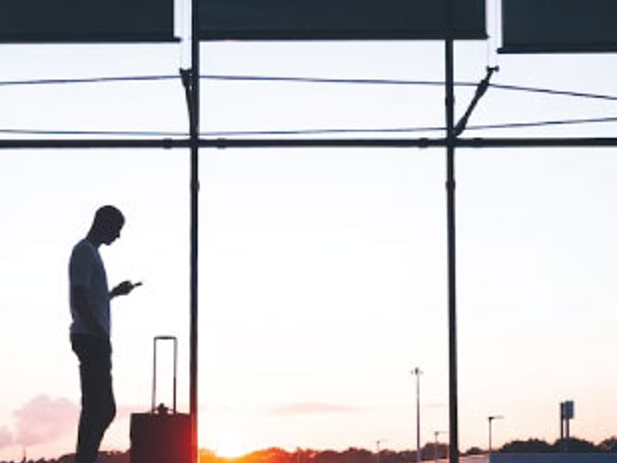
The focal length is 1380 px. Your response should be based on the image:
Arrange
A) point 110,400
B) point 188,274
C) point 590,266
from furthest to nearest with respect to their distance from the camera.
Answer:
point 590,266, point 188,274, point 110,400

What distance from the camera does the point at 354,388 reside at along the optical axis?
10.1 meters

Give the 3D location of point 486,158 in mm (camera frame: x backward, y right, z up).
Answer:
(-8268, 1051, 430)

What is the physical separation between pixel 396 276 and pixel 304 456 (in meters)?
64.4

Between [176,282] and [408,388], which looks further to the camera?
[408,388]

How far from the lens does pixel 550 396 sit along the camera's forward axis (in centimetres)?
1105

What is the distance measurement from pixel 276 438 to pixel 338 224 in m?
2.86

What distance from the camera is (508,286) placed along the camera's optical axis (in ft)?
28.8

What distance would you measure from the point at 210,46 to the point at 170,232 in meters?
1.18

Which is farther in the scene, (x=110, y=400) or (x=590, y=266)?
(x=590, y=266)

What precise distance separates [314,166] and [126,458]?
2240 millimetres

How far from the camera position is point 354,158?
27.4ft

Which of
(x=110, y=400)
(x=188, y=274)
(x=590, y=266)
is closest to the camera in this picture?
(x=110, y=400)

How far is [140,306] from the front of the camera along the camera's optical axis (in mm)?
7913

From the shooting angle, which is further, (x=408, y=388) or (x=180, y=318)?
(x=408, y=388)

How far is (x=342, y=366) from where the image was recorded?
32.0 ft

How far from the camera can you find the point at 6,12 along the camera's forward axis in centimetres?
848

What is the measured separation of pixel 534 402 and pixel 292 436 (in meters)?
2.12

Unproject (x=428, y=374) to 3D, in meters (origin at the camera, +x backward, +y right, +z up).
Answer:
(-8.12, 0.70, -0.84)

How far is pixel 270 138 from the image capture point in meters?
8.16

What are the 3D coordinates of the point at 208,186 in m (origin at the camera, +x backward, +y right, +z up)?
(-8.04, -0.58, 0.26)

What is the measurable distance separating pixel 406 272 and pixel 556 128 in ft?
4.08

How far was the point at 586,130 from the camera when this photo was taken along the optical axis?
835 centimetres
